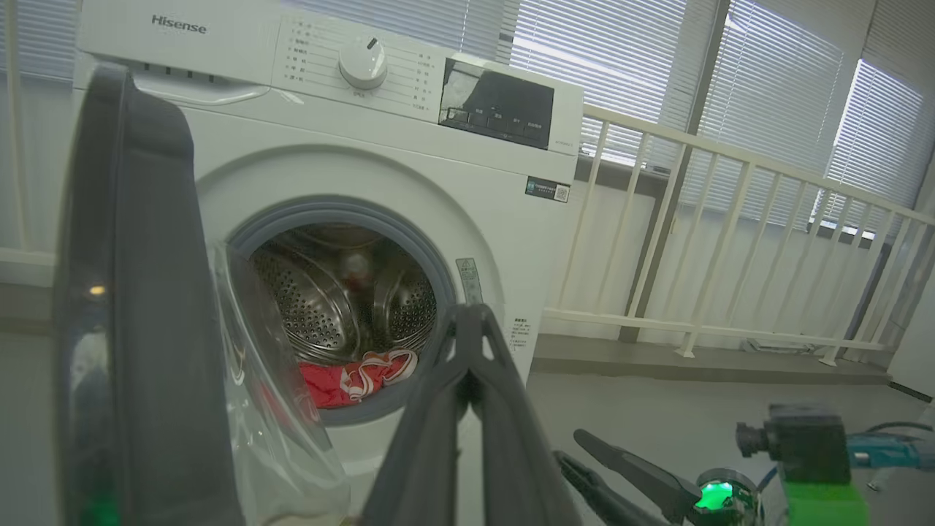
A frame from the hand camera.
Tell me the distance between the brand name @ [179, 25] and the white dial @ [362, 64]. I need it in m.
About 0.193 metres

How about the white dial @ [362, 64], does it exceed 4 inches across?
No

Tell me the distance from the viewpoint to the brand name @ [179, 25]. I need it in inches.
About 13.9 inches

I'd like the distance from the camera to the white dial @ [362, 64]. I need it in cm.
About 39.6 centimetres

